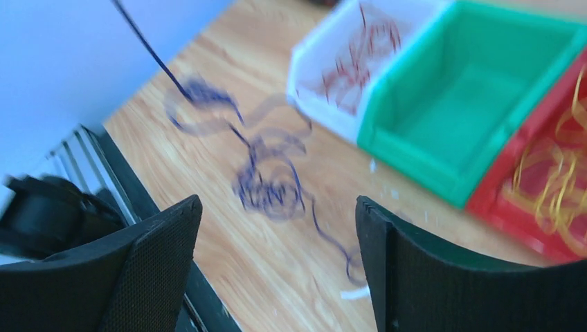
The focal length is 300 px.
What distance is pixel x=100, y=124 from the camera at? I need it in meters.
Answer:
0.624
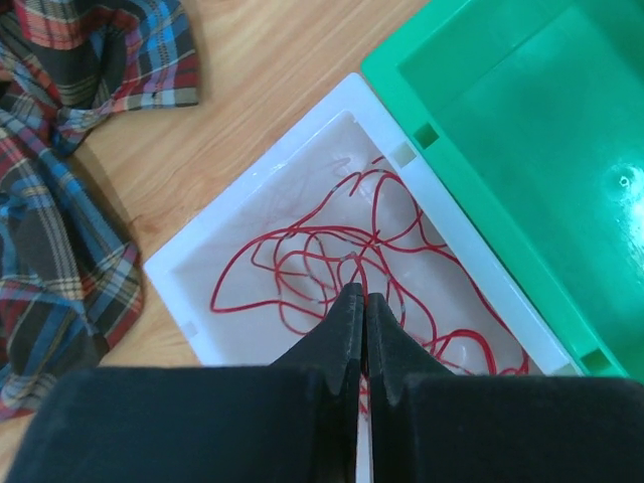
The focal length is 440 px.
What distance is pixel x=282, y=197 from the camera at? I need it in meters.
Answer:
0.184
